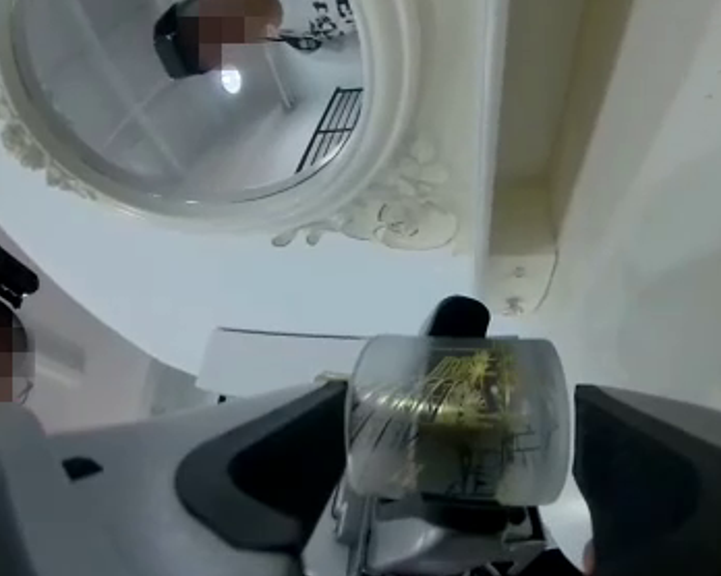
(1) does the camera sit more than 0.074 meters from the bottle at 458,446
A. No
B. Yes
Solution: B
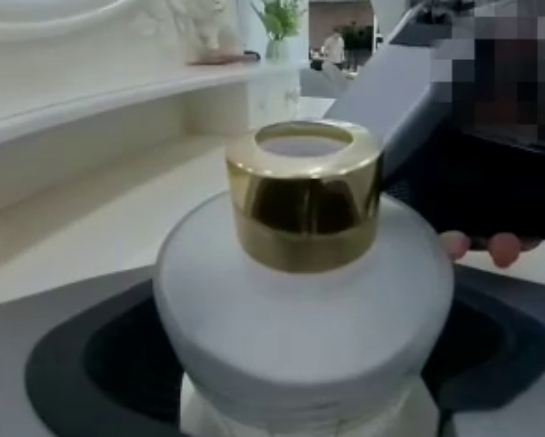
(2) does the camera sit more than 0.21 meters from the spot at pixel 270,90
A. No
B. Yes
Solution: B
